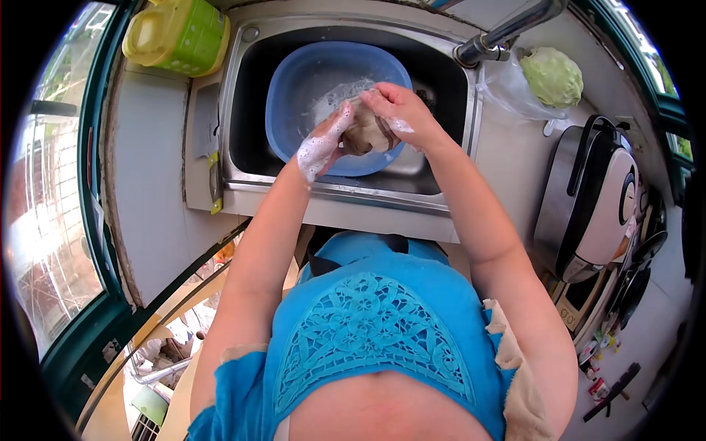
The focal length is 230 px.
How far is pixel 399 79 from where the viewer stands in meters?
0.43

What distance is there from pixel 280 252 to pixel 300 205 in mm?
76

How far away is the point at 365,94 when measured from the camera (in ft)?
0.85

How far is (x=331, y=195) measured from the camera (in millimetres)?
417

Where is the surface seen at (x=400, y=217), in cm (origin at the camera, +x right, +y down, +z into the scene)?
(8.5, -1.5, 41.8)

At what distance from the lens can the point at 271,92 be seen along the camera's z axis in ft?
1.36

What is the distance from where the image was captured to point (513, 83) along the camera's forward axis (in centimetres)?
27.8

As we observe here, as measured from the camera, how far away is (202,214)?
0.51 m

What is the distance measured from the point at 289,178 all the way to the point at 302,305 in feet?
0.56

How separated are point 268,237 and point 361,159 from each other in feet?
1.02

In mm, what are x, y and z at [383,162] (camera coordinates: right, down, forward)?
(61, -139, 484)

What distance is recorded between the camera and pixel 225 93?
1.121 ft

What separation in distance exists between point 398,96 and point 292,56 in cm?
30.5

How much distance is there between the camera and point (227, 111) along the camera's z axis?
1.185ft

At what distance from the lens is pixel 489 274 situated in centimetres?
26.4

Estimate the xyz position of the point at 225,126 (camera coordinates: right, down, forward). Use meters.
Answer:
(-0.263, -0.201, 0.371)
